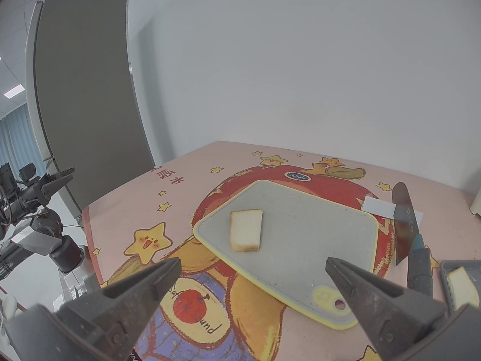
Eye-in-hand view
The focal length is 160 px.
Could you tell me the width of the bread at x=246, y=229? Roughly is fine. About 5 cm
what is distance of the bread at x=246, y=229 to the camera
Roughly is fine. About 22 cm
